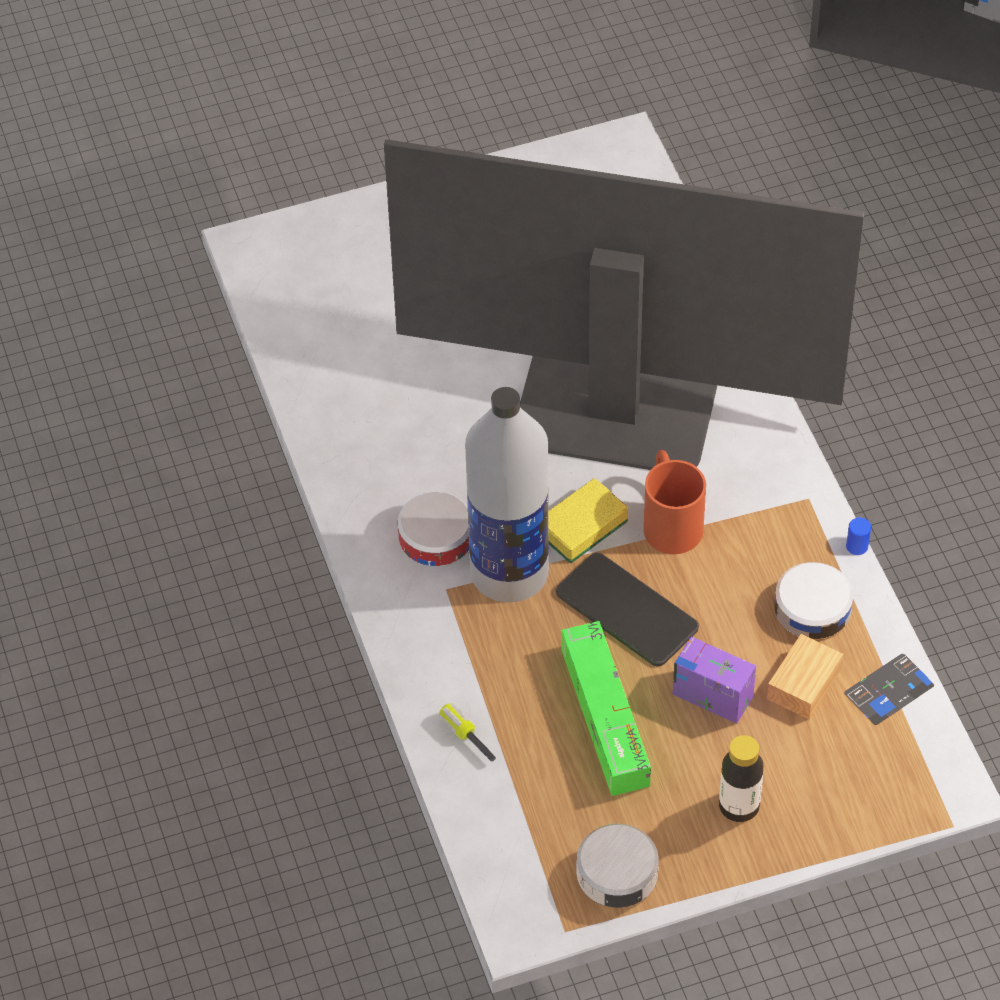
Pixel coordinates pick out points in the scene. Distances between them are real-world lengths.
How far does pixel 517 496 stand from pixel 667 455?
0.25 meters

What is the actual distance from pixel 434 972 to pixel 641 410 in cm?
93.8

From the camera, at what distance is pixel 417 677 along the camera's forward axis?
3.40 meters

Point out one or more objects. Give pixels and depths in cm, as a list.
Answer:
- block [805,676]: 335.7 cm
- phone [627,609]: 344.1 cm

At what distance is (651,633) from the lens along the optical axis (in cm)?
342.1

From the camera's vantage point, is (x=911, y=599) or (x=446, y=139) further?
(x=446, y=139)

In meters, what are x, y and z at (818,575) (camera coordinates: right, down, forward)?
(0.351, 0.083, 3.431)

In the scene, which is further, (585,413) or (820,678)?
(585,413)

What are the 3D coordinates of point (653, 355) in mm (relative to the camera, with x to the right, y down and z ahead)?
(174, -164, 3525)

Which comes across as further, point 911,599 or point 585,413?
point 911,599

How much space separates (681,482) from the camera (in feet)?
11.46

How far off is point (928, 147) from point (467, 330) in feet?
5.43

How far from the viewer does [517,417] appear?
324.6 cm

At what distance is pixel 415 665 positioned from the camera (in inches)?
134.30

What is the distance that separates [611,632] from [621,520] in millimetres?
149

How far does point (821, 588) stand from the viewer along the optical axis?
3.42m

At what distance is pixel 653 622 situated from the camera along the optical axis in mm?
3430

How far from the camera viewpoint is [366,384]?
364.6 centimetres
